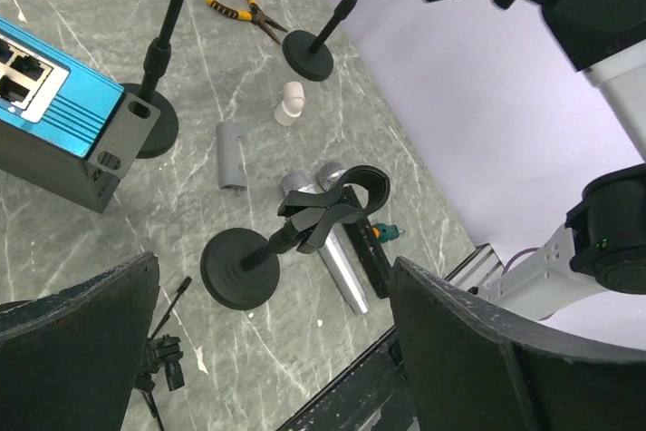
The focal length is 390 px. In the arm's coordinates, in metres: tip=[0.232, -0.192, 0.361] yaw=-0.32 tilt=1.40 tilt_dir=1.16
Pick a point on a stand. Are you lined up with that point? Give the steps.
Stand: pixel (164, 133)
Spot straight below the gripper: (167, 333)
Gap right in the image ≈ -0.010 m
Gap up in the image ≈ 0.288 m
Image right, in the arm's axes = (cos(yaw), sin(yaw)) = (cos(-0.32), sin(-0.32)) = (0.949, -0.315)
Image up, in the arm's axes = (-sin(yaw), cos(yaw)) = (0.315, 0.949)
Move = gap right · image right + gap up · image up = -0.010 · (0.949, -0.315) + 0.288 · (0.315, 0.949) = (0.081, 0.276) m
New position = tip + move = (0.232, -0.192) + (0.081, 0.276) = (0.313, 0.084) m
Distance to move = √(0.081² + 0.276²) = 0.288 m
Lined up (within 0.02 m)? 0.288 ≥ 0.02, so no
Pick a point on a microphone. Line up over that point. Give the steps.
Microphone: pixel (297, 181)
Spot straight below the gripper: (167, 333)
Gap right in the image ≈ 0.183 m
Gap up in the image ≈ 0.261 m
Image right, in the arm's axes = (cos(yaw), sin(yaw)) = (cos(-0.32), sin(-0.32)) = (0.949, -0.315)
Image up, in the arm's axes = (-sin(yaw), cos(yaw)) = (0.315, 0.949)
Move = gap right · image right + gap up · image up = 0.183 · (0.949, -0.315) + 0.261 · (0.315, 0.949) = (0.256, 0.190) m
New position = tip + move = (0.232, -0.192) + (0.256, 0.190) = (0.488, -0.002) m
Distance to move = √(0.256² + 0.190²) = 0.319 m
Lined up before moving (within 0.02 m)? 0.319 ≥ 0.02, so no
